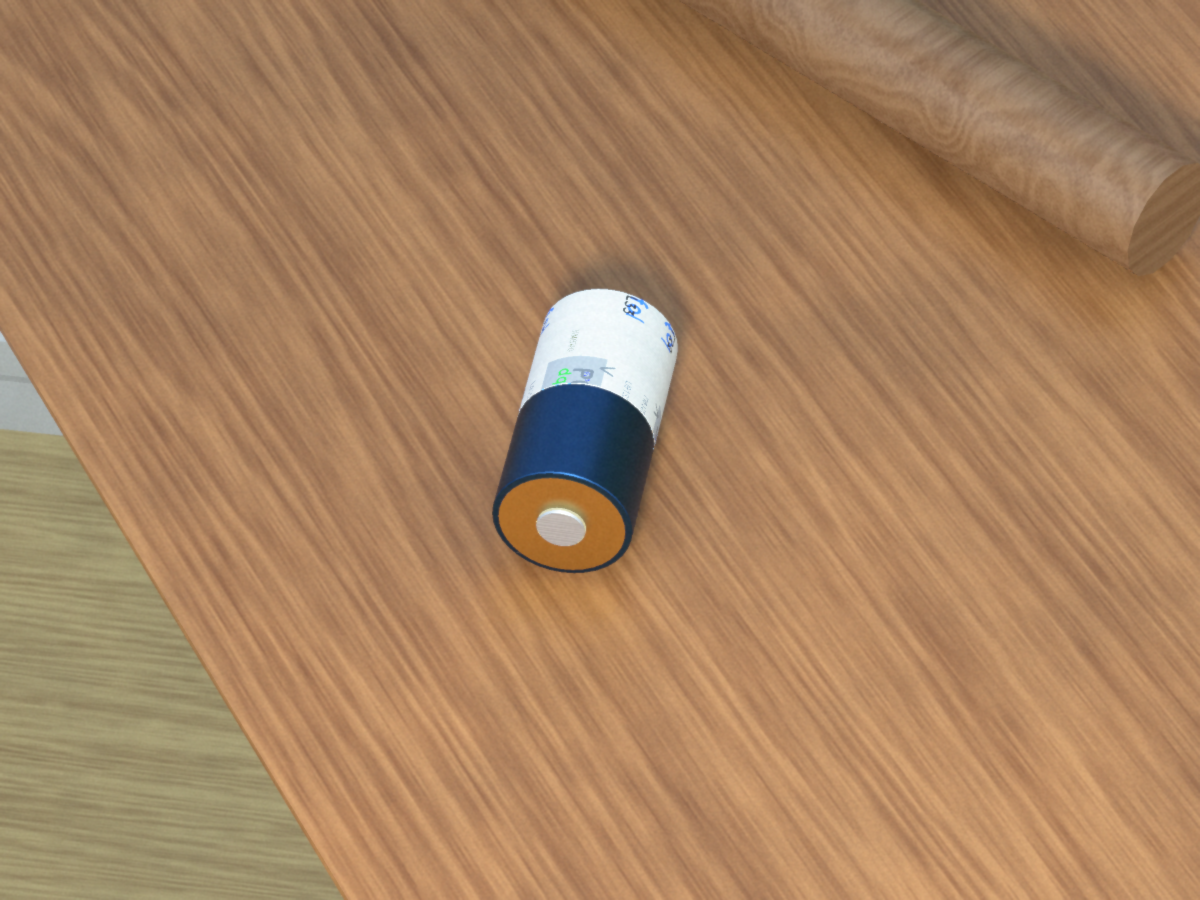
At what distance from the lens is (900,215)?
936 millimetres

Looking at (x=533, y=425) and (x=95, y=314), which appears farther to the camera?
(x=95, y=314)

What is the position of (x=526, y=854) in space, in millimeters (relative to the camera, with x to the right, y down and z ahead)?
(-13, 70, 817)

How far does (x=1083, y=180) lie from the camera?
91.2 cm

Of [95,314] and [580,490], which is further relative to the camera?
[95,314]

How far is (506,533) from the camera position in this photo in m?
0.860

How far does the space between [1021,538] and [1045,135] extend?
90 mm

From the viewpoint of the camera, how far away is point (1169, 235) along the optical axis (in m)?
0.919

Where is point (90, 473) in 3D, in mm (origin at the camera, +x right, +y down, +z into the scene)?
(-96, 4, 884)

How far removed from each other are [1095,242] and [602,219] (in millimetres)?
98

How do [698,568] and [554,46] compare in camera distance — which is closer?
[698,568]

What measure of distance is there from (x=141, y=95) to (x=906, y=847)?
0.249 metres

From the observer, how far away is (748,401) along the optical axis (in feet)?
2.946

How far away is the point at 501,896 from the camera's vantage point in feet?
2.659

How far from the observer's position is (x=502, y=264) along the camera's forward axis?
925 mm

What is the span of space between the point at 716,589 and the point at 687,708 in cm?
3.0

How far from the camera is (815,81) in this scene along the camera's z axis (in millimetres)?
956
